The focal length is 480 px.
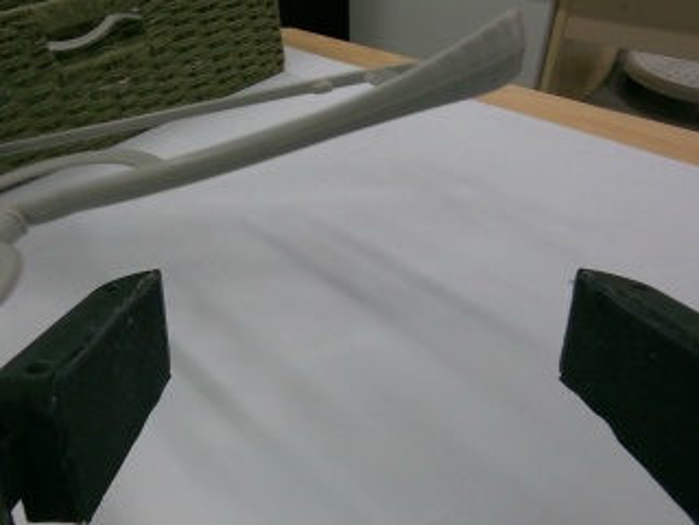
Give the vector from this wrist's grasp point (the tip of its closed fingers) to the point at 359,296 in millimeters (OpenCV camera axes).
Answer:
(3, 13, 163)

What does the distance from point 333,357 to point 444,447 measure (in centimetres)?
6.9

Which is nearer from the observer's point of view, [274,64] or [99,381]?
[99,381]

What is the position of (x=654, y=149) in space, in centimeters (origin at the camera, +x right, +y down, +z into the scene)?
(24.6, -9.1, 39.7)

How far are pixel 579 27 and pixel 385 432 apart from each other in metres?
1.44

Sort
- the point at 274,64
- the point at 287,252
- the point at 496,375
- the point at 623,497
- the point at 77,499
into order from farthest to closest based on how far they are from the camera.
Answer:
the point at 274,64 → the point at 287,252 → the point at 496,375 → the point at 623,497 → the point at 77,499

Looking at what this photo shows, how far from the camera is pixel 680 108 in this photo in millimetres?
1637

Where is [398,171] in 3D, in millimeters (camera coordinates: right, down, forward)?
(37, -70, 369)

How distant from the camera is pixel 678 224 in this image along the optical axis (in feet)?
1.01

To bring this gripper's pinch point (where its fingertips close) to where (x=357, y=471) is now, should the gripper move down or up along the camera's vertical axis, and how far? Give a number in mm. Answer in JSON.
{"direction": "down", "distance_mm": 82}

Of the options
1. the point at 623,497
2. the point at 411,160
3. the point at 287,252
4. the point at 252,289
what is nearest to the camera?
the point at 623,497

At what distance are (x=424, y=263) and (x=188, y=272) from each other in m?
0.15

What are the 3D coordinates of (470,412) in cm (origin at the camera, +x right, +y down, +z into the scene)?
(5.5, 6.8, 22.0)

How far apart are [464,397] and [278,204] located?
0.19m

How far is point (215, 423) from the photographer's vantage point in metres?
0.22

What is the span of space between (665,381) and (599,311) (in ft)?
0.05

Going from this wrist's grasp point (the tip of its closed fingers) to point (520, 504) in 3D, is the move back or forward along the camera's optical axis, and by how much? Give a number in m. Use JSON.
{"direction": "forward", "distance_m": 0.078}

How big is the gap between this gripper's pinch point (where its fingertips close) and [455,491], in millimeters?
125

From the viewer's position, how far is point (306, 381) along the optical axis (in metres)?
0.23

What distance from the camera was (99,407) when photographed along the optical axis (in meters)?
0.07

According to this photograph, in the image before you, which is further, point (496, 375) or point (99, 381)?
point (496, 375)

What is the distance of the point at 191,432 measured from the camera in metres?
0.22

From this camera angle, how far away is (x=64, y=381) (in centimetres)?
6.0

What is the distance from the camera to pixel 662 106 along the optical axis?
1.65m

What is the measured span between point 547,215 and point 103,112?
368 mm

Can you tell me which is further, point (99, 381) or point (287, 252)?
point (287, 252)

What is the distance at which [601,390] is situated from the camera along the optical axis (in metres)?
0.09
